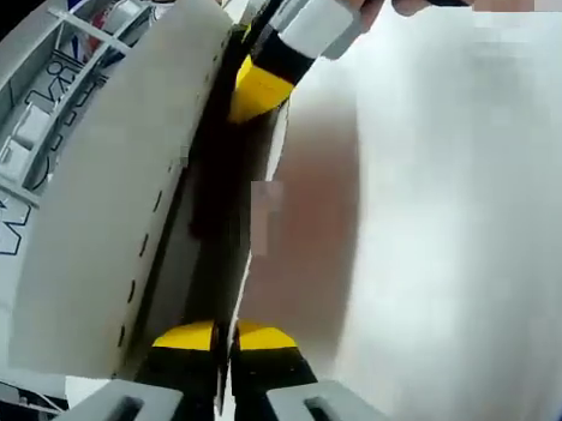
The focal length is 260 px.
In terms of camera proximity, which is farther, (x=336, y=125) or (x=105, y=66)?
(x=105, y=66)

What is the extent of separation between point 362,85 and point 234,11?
0.763 metres

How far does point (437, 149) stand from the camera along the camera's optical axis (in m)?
0.138

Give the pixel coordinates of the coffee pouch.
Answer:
(121, 179)

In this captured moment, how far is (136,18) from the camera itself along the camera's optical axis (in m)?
1.733

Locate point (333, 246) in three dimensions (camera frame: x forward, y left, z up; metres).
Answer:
(0.163, -0.035, -0.023)

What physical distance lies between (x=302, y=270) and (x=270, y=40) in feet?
0.456

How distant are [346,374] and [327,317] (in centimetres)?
3.9

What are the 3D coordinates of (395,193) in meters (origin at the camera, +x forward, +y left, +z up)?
(0.148, -0.073, 0.010)

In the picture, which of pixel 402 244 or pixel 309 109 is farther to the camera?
pixel 309 109

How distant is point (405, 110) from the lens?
6.37 inches

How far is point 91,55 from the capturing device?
5.660 feet

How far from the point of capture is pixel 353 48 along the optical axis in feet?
0.719

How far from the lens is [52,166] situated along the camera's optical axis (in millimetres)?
1560

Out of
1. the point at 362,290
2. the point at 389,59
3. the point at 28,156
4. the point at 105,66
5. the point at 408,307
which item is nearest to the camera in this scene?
the point at 408,307

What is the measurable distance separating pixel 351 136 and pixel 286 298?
0.422ft

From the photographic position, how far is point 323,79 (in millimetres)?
232

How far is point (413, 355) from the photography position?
10.4 cm
